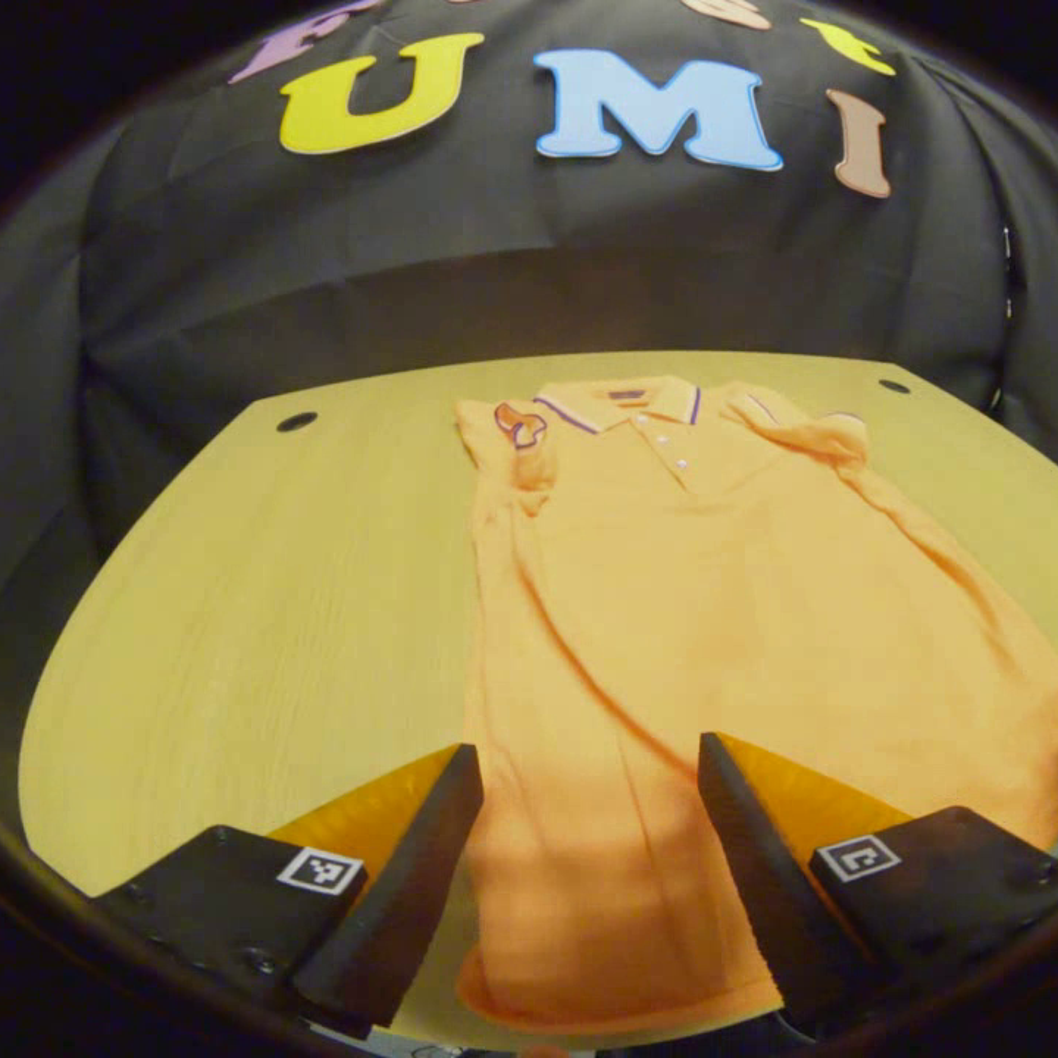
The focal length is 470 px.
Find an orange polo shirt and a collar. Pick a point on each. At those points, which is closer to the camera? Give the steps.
Orange polo shirt: at (728, 589), depth ≈ 26.0 cm
Collar: at (597, 406), depth ≈ 47.3 cm
Depths: 26.0 < 47.3
Answer: orange polo shirt
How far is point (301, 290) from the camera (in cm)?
53.5
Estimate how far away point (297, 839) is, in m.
0.071
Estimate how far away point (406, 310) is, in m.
0.593
